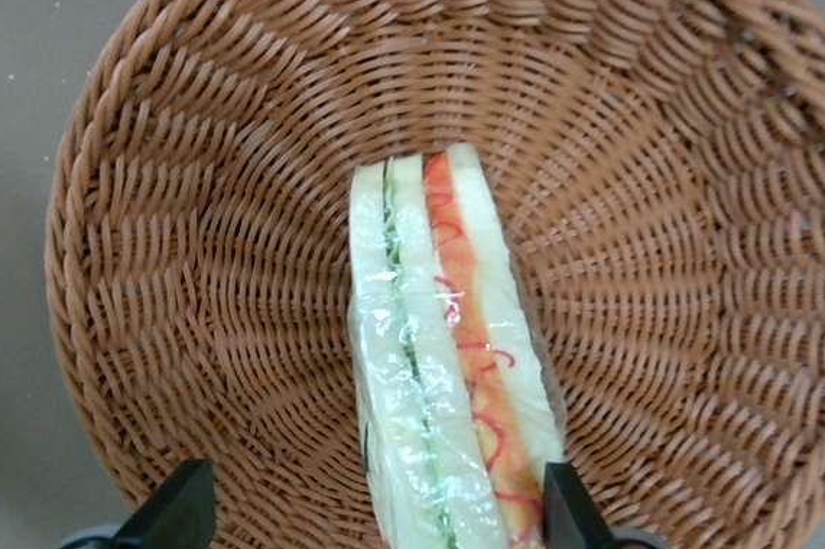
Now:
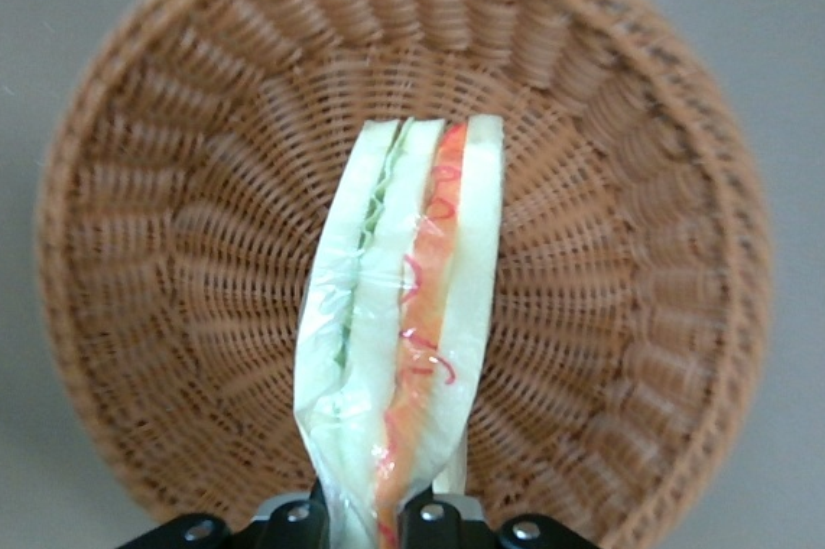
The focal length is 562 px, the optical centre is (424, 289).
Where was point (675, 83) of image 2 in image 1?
[803, 51]
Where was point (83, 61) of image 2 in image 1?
[97, 43]
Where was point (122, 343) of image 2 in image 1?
[142, 359]
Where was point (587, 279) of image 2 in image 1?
[671, 284]
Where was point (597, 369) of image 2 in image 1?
[678, 383]
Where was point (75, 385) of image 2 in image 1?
[91, 408]
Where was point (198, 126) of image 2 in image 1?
[230, 114]
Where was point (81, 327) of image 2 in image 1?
[98, 342]
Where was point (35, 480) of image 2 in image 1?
[41, 511]
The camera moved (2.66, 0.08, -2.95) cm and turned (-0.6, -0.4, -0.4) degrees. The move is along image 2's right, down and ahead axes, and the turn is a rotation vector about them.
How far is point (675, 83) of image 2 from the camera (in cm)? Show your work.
In image 1: (803, 51)
Lens distortion: small
With the camera's turn undone = (803, 51) rotated by (0.6, 0.4, 0.4) degrees = (812, 46)
Parallax in x = 812 − 675 = 137 px
Pixels from centre = 812 − 424 = 388 px
Depth = (focal length × move right − pixels from centre × move ahead) ÷ parallax = (562 × 2.66 − 388 × (-2.95)) ÷ 137 = (1494.92 − (-1144.6)) ÷ 137 = 2639.52 ÷ 137 = 19.3 cm
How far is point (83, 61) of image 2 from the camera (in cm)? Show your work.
In image 1: (97, 43)
Lens distortion: small
With the camera's turn undone = (97, 43) rotated by (0.6, 0.4, 0.4) degrees = (102, 35)
Parallax in y = 35 − 61 = -26 px
Pixels from centre = 35 − 289 = -254 px
Depth = (focal length × move down − pixels from centre × move ahead) ÷ parallax = (562 × 0.08 − (-254) × (-2.95)) ÷ (-26) = (44.96 − 749.3) ÷ (-26) = -704.34 ÷ (-26) = 27.1 cm
